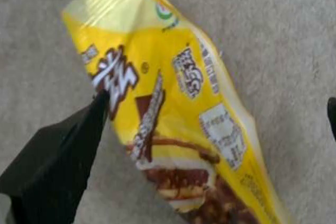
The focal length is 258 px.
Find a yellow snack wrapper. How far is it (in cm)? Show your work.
Location: (183, 132)
Edge pixels: (131, 156), (240, 100)
Size in the image = sqrt((240 - 131)**2 + (156 - 100)**2) = 123 px
Physical size ~ 6.8 cm
Depth = focal length * physical size / size in the image = 258 * 6.8 / 123 = 14.3 cm
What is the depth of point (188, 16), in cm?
16.1
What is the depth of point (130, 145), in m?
0.128
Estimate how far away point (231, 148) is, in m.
0.152
